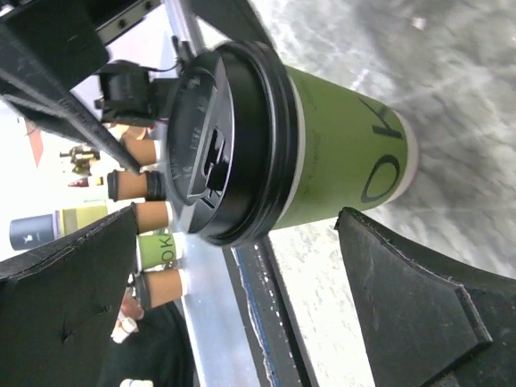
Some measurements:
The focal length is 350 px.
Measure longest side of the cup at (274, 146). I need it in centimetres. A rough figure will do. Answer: Looks like 11 cm.
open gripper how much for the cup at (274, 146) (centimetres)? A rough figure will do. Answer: roughly 8 cm
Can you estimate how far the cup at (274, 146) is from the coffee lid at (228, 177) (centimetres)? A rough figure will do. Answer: That's roughly 2 cm.
